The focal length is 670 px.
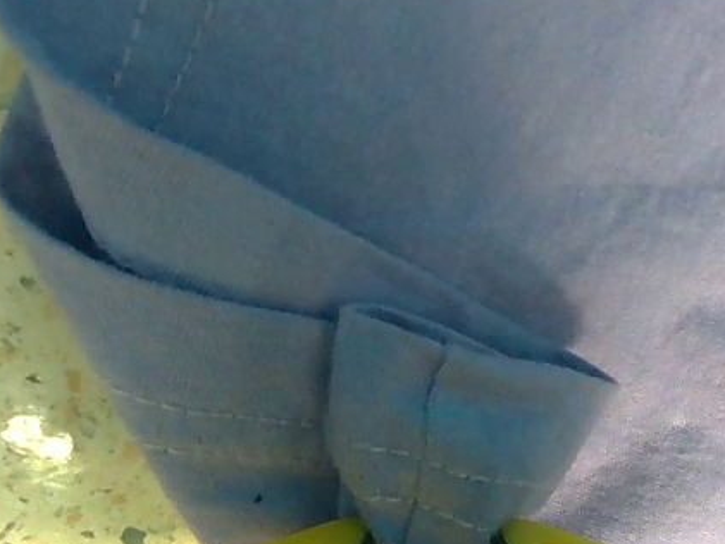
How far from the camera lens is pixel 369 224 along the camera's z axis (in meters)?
0.10

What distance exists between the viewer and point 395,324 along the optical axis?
0.296 feet

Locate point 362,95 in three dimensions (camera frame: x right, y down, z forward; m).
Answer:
(0.000, -0.024, 0.092)

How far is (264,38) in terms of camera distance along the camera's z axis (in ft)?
0.29

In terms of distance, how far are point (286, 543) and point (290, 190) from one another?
4.6 centimetres

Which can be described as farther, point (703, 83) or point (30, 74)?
point (703, 83)

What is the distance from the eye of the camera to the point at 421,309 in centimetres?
9.3

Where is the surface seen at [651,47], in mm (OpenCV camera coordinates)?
(43, -33, 97)

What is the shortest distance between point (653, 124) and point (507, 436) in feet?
0.17

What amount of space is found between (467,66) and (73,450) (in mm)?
74

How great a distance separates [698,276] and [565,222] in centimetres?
2.6

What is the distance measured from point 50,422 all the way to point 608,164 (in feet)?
0.28

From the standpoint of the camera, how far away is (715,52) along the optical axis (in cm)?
9.9

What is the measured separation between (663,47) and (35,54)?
0.274 feet

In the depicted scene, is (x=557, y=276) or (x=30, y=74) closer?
(x=30, y=74)

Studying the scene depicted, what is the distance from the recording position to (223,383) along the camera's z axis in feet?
0.29

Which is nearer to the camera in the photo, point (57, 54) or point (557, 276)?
point (57, 54)

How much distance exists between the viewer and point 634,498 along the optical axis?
11.3 centimetres

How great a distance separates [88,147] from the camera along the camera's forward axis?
0.08 metres

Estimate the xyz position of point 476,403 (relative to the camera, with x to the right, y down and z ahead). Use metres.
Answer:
(0.015, 0.018, 0.088)

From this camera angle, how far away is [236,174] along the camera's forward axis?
3.30 inches
